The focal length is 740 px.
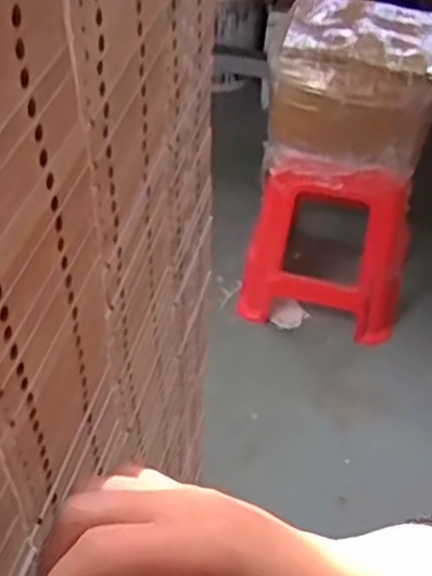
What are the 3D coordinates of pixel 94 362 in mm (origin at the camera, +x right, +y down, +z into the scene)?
(-79, 50, 484)

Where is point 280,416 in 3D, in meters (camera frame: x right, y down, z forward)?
(0.149, 0.297, 1.690)

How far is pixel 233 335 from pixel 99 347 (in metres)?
1.48

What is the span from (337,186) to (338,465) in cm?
64.8

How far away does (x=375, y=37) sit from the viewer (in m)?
1.71

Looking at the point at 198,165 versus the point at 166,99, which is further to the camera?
the point at 198,165

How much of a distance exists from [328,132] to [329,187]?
13.6 cm

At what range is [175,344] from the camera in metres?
0.74

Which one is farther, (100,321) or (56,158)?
(100,321)

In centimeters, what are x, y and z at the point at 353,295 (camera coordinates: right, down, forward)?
(35.6, 2.8, 196.2)

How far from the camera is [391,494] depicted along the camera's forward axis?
184.8 cm

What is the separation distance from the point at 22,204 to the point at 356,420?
1749mm

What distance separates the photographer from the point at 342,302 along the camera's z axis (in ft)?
6.53

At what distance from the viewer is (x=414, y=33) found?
5.830 feet

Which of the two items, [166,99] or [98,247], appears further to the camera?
[166,99]

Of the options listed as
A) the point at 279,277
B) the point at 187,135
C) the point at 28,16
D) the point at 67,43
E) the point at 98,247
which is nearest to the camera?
the point at 28,16

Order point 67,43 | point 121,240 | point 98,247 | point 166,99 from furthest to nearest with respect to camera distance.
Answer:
point 166,99 > point 121,240 > point 98,247 > point 67,43

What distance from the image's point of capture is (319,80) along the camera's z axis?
1.63 metres

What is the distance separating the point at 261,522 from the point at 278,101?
152.4cm

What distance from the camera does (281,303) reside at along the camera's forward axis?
208.7 centimetres

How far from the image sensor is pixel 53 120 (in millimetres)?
350

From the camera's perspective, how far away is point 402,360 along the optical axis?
2031mm

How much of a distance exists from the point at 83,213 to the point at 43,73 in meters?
0.09
